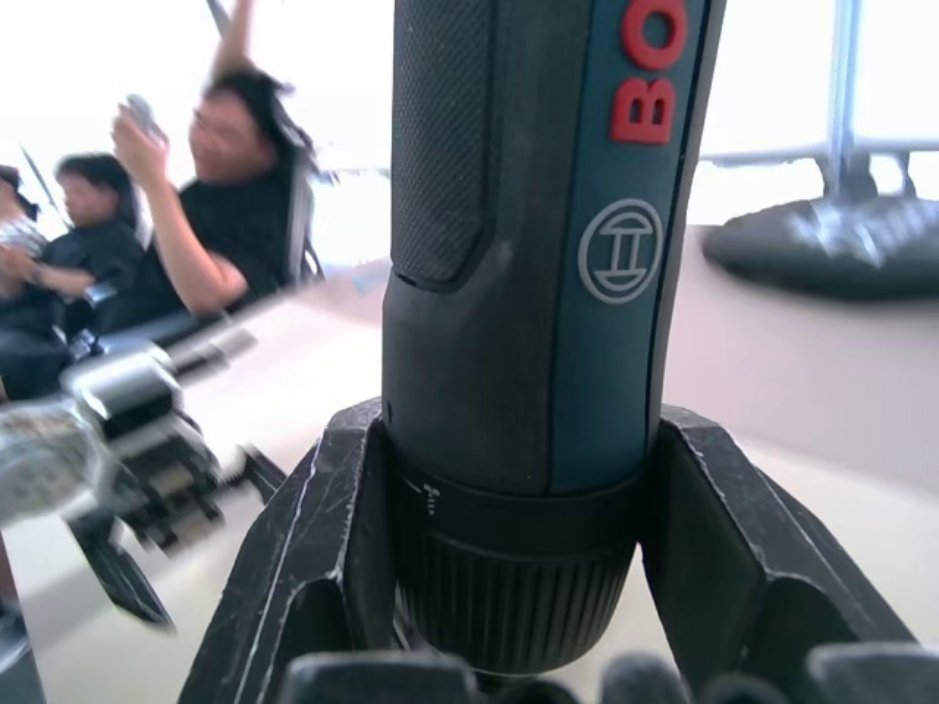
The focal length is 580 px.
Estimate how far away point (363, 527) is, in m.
0.065
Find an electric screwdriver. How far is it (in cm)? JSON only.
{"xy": [549, 116], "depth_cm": 5.7}
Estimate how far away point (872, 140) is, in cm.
71.4
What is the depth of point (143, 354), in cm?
32.0
